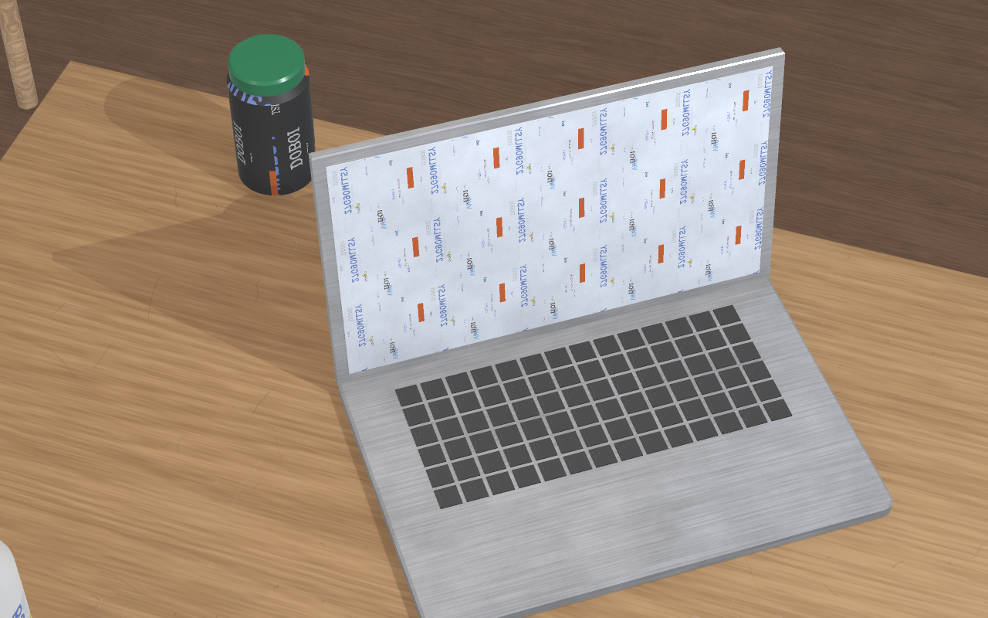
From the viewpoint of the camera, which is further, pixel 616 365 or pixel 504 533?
pixel 616 365

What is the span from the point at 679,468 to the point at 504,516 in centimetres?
12.9

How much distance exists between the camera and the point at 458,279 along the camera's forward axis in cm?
148.0

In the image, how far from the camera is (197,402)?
4.966 feet

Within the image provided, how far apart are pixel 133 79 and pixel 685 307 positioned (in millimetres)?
516

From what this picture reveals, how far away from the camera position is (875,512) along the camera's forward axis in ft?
4.72

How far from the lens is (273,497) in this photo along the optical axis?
57.40 inches

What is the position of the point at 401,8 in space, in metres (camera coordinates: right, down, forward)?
(-0.132, -0.429, 2.984)

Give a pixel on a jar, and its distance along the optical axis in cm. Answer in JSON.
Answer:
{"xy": [271, 113], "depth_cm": 158.0}

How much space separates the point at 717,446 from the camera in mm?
1473

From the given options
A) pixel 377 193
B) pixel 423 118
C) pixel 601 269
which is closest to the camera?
pixel 377 193

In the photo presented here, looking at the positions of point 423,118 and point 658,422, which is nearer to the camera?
point 658,422

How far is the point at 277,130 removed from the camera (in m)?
1.59

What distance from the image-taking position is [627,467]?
1.46 meters

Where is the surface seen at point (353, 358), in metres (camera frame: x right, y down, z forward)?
(-0.100, 0.035, 1.497)

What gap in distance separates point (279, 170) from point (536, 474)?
343 millimetres

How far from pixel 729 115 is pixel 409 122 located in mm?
1399

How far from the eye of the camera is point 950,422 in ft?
4.93
